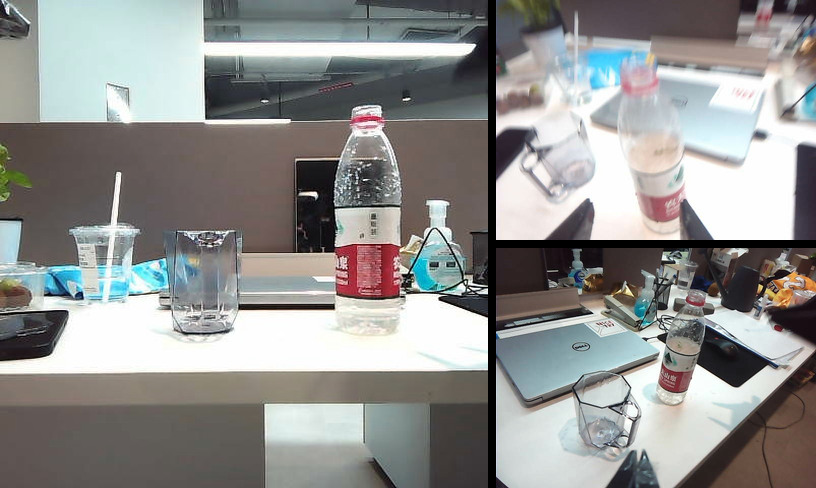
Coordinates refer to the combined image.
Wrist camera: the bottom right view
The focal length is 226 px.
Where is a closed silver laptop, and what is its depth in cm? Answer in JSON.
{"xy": [566, 355], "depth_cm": 50.8}
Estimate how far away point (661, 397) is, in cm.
46.7
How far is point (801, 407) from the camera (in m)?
1.83
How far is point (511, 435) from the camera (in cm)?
35.5
